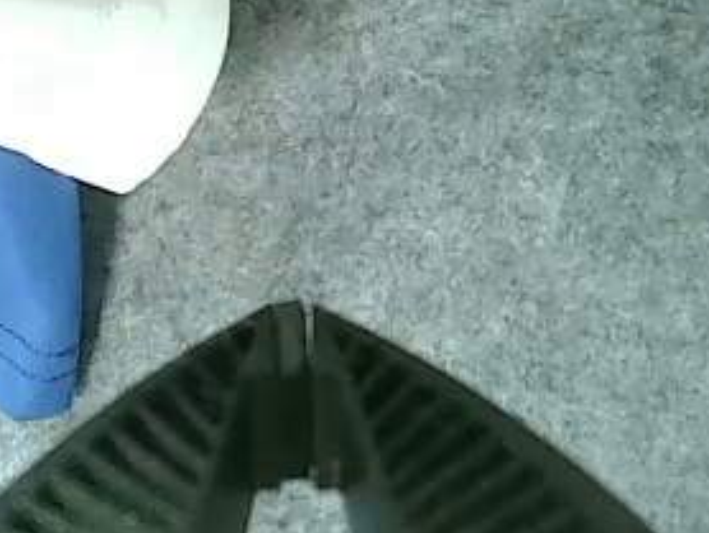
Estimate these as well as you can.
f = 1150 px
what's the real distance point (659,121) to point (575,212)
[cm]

2.5 cm.

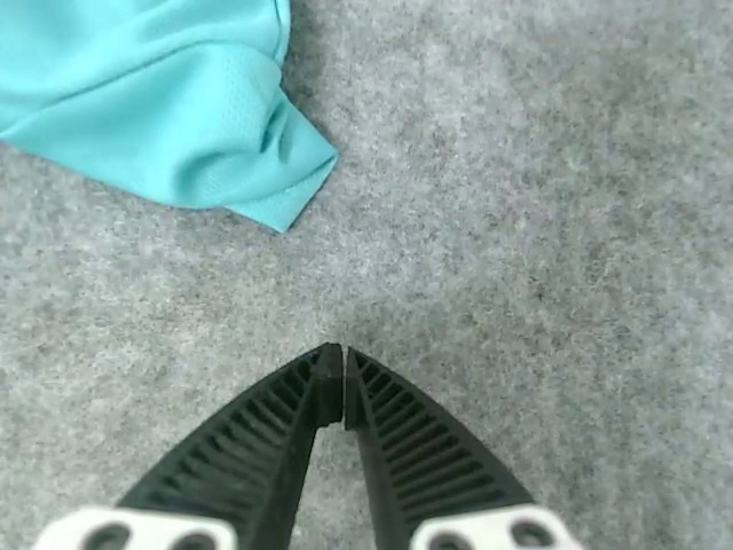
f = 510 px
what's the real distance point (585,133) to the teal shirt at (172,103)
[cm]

10.8 cm.

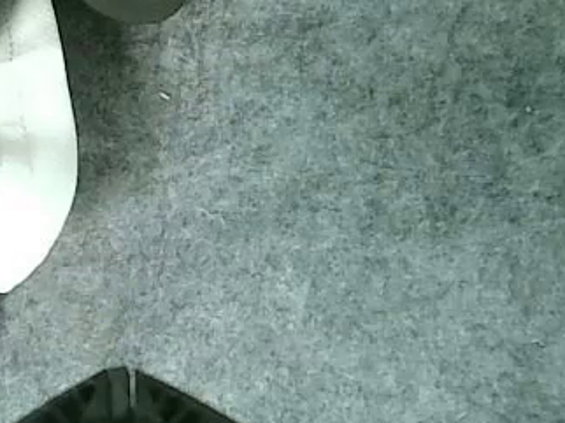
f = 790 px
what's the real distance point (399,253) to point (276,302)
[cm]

3.8 cm.

